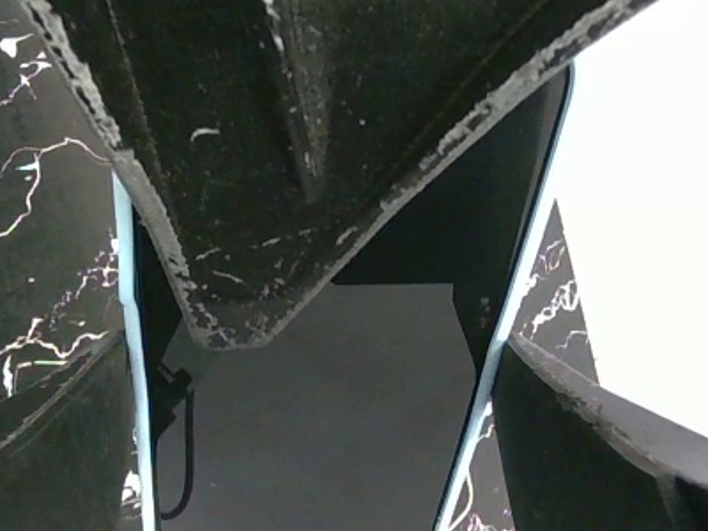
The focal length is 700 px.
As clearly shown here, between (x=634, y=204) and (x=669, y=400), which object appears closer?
(x=634, y=204)

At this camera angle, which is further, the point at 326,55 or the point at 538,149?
the point at 538,149

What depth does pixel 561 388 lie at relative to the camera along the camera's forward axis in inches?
4.25

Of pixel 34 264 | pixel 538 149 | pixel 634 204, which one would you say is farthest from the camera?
pixel 634 204

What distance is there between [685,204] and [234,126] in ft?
1.853

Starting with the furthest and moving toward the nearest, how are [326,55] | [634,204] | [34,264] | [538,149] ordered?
1. [634,204]
2. [34,264]
3. [538,149]
4. [326,55]

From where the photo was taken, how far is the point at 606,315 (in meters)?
0.656

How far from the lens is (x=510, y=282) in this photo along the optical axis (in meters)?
0.130

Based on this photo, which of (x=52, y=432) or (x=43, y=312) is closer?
(x=52, y=432)

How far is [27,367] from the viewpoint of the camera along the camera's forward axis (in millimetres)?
289

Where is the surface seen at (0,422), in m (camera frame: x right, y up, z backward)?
(-0.048, -0.021, -0.092)

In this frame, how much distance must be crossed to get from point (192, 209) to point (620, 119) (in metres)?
0.554

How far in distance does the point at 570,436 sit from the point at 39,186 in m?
0.266

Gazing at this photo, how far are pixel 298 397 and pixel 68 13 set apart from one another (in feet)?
0.313

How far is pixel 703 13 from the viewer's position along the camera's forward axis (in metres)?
0.509

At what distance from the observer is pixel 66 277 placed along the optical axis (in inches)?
11.94

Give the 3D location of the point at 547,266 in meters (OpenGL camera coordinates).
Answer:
(0.171, -0.001, -0.621)

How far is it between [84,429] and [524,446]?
7.3 centimetres

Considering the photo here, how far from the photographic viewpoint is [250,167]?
8.7 centimetres

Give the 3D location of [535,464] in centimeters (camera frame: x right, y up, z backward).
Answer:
(2.9, -3.2, -11.5)

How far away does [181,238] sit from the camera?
95 mm

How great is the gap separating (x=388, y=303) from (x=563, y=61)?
0.067 metres

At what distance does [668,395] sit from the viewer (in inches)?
25.42
